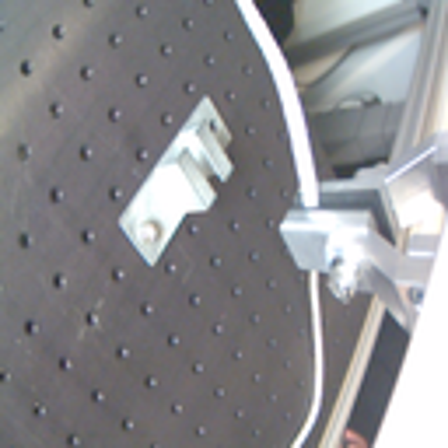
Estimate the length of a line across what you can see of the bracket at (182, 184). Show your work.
Real size ≈ 4.0 cm
Opposite edges: (155, 165), (212, 205)
Apparent size = √((212 - 155)² + (205 - 165)²) = 70 px
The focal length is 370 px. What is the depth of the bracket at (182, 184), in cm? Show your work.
Distance = focal length · real size / apparent size = 370 · 4.0 / 70 = 21.1 cm
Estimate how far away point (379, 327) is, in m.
0.402
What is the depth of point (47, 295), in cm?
18.4
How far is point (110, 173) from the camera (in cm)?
20.8
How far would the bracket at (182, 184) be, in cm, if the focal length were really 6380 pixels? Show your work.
Distance = focal length · real size / apparent size = 6380 · 4.0 / 70 = 364.6 cm
